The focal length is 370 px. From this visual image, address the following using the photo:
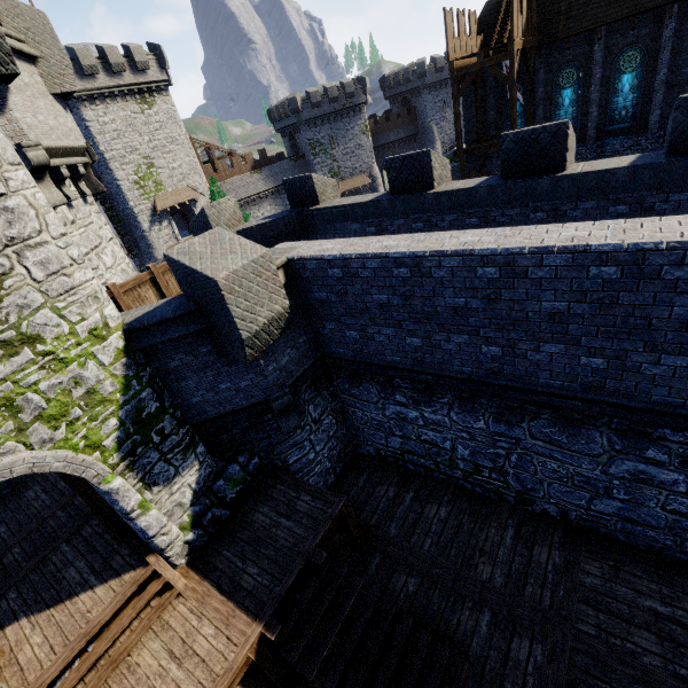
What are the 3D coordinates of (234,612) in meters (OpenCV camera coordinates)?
(-2.05, 5.04, 6.81)

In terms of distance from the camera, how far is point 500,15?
73.8 feet

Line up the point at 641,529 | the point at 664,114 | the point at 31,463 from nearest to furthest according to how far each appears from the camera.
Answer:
the point at 31,463 < the point at 641,529 < the point at 664,114

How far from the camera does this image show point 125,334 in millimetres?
6850

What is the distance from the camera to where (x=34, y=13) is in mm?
9766

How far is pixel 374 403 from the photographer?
397 inches

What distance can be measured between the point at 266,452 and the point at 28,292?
609cm

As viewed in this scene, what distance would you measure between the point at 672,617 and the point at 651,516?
68.6 inches

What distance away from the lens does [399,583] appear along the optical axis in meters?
8.44

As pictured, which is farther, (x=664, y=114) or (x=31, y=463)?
(x=664, y=114)

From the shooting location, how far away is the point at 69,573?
7.84m

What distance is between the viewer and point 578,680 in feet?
21.1

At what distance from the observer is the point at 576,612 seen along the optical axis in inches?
284

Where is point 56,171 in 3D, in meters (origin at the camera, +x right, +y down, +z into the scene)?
(-7.58, -4.55, 9.72)

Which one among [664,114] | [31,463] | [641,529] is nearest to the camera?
[31,463]

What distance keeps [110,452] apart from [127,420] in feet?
2.05

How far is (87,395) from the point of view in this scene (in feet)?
20.8

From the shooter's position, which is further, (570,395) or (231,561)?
(231,561)

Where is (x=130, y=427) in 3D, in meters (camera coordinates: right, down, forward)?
(-4.09, 1.59, 6.98)

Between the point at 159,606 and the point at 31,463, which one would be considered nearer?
the point at 31,463

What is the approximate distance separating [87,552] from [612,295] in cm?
1132

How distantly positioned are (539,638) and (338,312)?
754 centimetres

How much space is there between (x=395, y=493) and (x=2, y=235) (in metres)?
10.0
